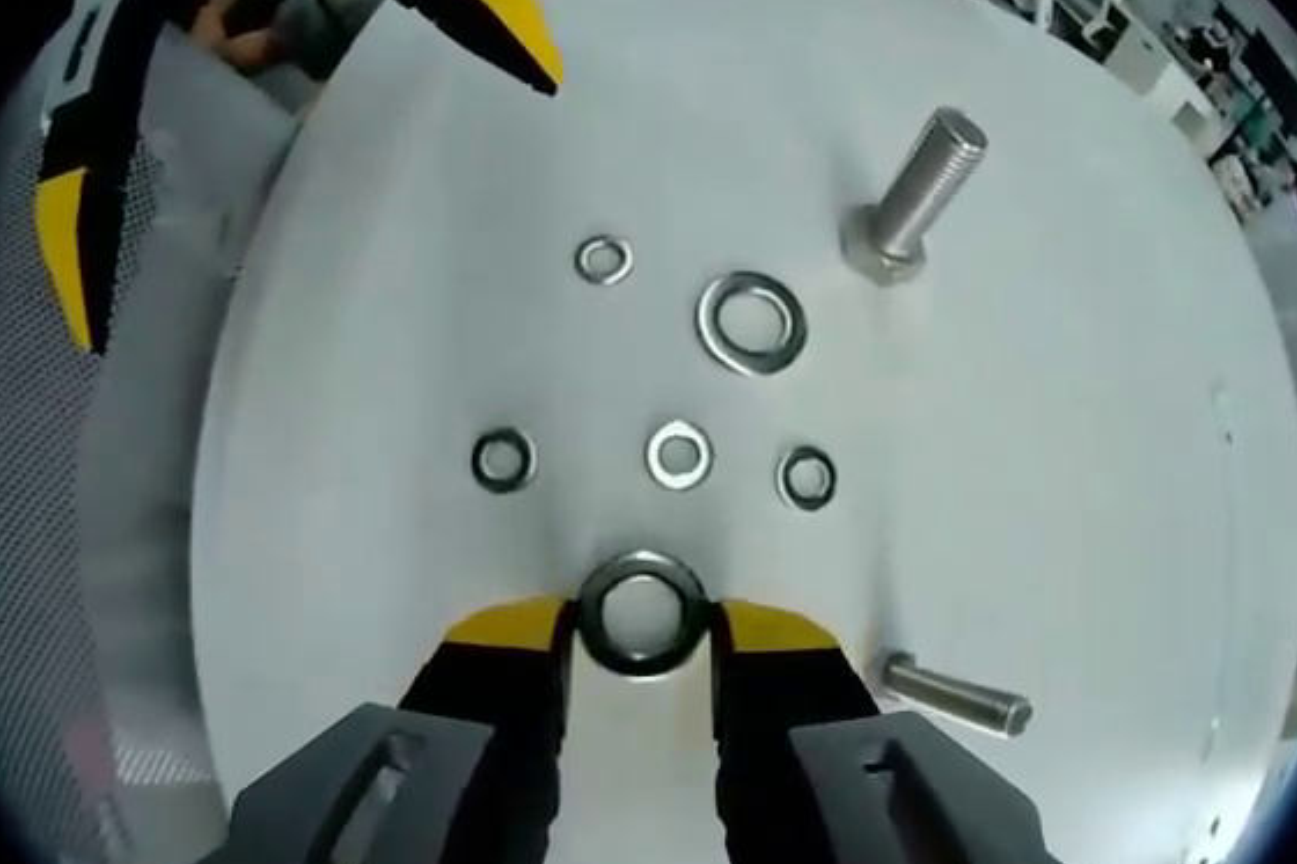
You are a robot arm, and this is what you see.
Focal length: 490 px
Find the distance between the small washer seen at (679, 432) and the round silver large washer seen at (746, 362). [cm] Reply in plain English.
The distance from the small washer seen at (679, 432) to the round silver large washer seen at (746, 362) is 2.9cm.
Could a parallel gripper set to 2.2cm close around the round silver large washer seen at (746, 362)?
no
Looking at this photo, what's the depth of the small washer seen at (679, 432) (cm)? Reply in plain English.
The camera is separated from the small washer seen at (679, 432) by 13.5cm.
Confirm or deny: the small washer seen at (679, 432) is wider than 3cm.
no
